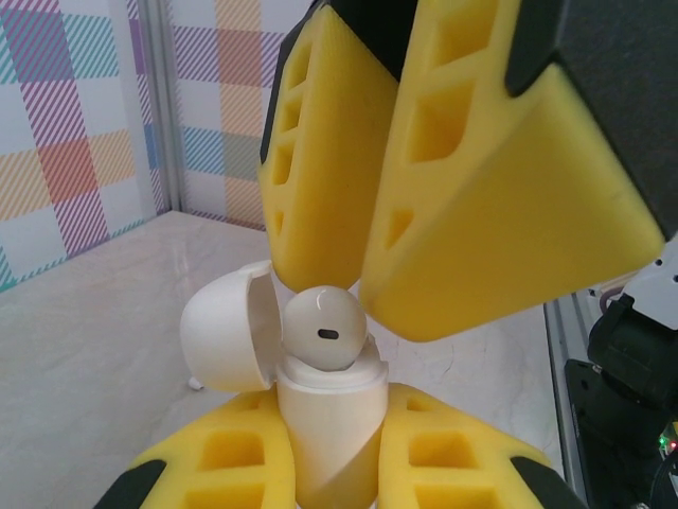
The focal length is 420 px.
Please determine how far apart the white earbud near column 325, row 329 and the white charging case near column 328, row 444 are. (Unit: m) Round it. The distance is about 0.02 m.
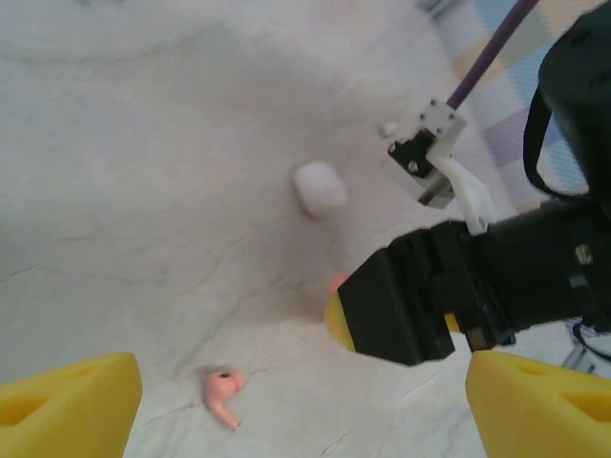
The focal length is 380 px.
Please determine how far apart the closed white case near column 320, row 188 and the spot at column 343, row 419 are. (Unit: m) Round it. The distance is about 0.17 m.
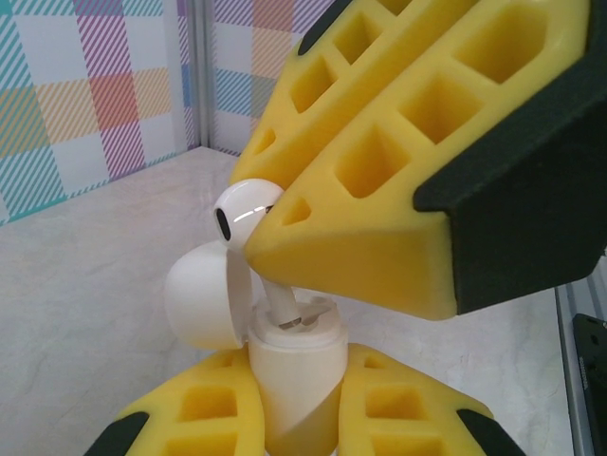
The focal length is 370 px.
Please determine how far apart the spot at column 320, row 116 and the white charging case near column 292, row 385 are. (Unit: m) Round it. The distance is about 0.05 m.
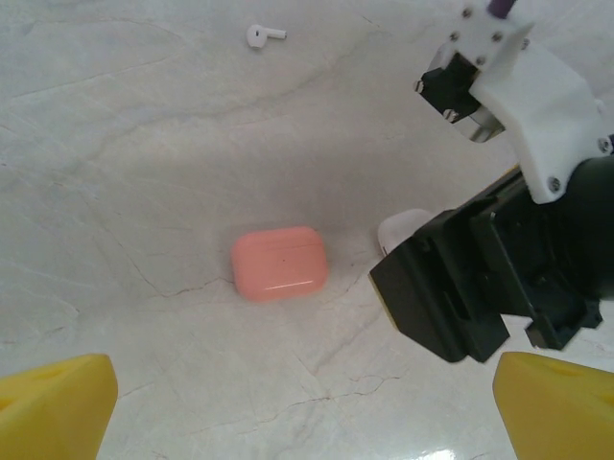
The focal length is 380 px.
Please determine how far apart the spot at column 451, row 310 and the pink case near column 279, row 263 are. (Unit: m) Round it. The distance is about 0.11 m.
